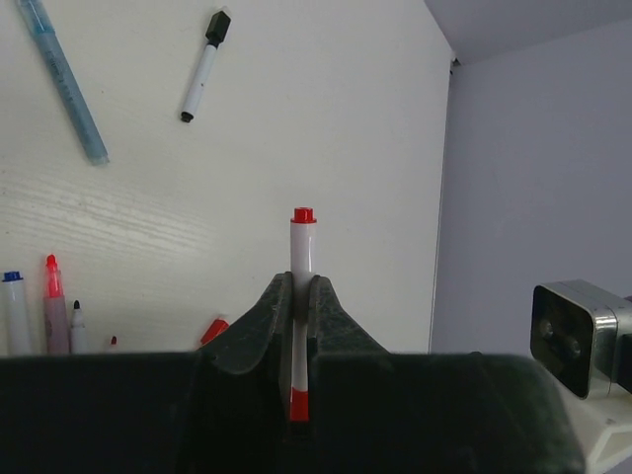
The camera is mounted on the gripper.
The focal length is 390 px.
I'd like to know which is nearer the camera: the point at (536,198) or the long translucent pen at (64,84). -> the long translucent pen at (64,84)
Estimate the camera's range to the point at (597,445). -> 15.0 cm
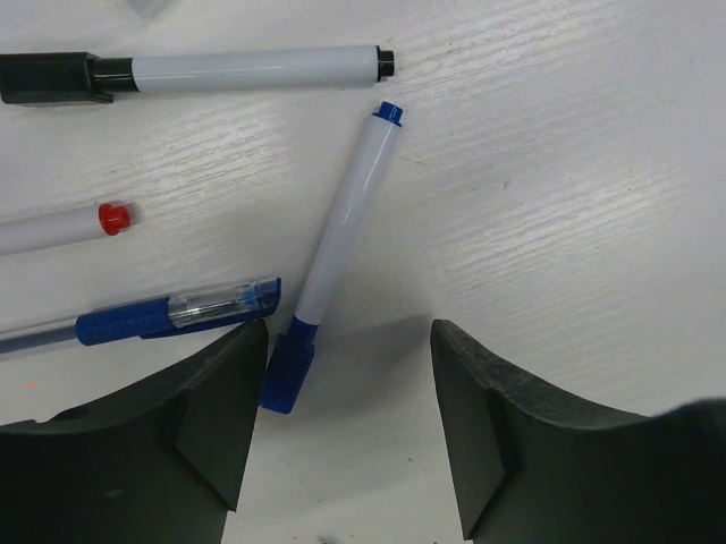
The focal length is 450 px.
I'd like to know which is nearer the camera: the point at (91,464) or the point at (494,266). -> the point at (91,464)
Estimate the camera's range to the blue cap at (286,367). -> 14.9 cm
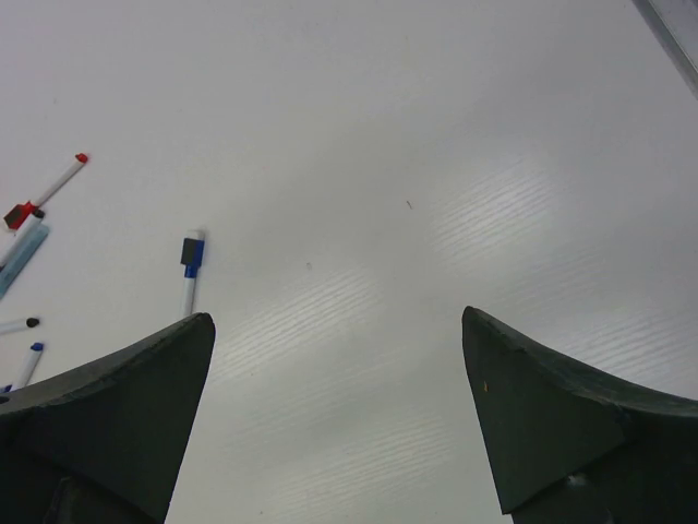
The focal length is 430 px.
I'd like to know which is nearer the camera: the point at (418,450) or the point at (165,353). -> the point at (165,353)
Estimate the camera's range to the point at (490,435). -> 11.9 cm
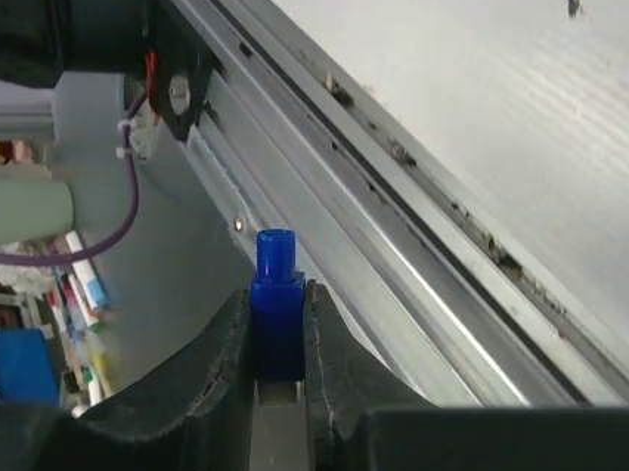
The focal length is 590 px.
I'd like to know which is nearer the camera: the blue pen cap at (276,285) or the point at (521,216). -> the blue pen cap at (276,285)
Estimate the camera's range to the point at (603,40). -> 16.2 cm
